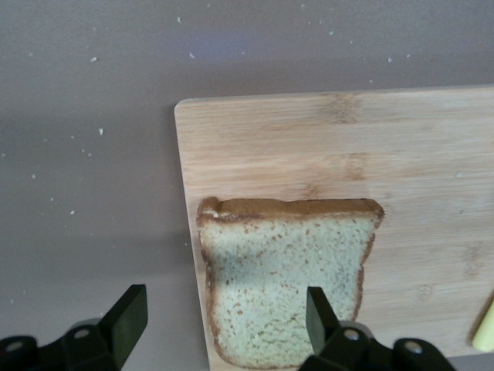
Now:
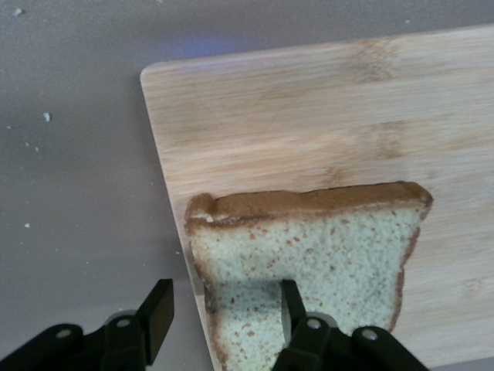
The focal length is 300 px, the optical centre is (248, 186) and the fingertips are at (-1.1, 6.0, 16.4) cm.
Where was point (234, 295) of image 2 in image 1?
[229, 278]
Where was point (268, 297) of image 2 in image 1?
[256, 282]
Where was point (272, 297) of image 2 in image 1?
[259, 283]
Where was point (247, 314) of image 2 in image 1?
[238, 295]
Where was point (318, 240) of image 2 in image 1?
[296, 238]
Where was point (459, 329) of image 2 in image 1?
[415, 329]
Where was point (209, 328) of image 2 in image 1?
[207, 304]
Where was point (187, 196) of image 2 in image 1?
[199, 198]
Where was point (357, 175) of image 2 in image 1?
[330, 191]
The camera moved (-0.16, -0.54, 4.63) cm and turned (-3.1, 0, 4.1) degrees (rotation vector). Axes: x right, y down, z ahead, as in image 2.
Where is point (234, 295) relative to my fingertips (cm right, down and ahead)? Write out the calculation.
Same point in image 1: (229, 278)
Lens distortion: small
Corrected for the turn = (229, 278) rotated by (3.1, 0, -4.1) degrees = (235, 262)
Parallax in y = 262 - 295 = -33 px
Pixels from centre = 262 - 186 = 76 px
Depth = (focal length · move down - pixels from centre · move ahead) / parallax = (300 · (-0.54) - 76 · 4.63) / (-33) = (-162 - 351.88) / (-33) = -513.88 / (-33) = 15.6 cm
Right of the camera = (x - centre x) · depth / focal length = (234 - 248) · 15.6 / 300 = -0.7 cm
Down from the camera = (y - centre y) · depth / focal length = (295 - 186) · 15.6 / 300 = 5.7 cm
Offset = (right, down, depth) - fingertips = (-0.7, 5.7, 15.6) - (-1.1, 6.0, 16.4) = (0.4, -0.3, -0.8) cm
Between the fingers? yes
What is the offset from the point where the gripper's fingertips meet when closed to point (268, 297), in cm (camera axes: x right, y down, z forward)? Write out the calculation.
Same point in image 1: (256, 282)
Lens distortion: small
Corrected for the turn = (256, 282) rotated by (3.1, 0, -4.1) degrees = (262, 264)
Parallax in y = 264 - 297 = -33 px
Pixels from centre = 264 - 186 = 78 px
Depth = (focal length · move down - pixels from centre · move ahead) / parallax = (300 · (-0.54) - 78 · 4.63) / (-33) = (-162 - 361.14) / (-33) = -523.14 / (-33) = 15.9 cm
Right of the camera = (x - centre x) · depth / focal length = (268 - 248) · 15.9 / 300 = 1.1 cm
Down from the camera = (y - centre y) · depth / focal length = (297 - 186) · 15.9 / 300 = 5.9 cm
Offset = (right, down, depth) - fingertips = (1.1, 5.9, 15.9) - (-1.1, 6.0, 16.4) = (2.2, -0.1, -0.5) cm
Between the fingers? maybe
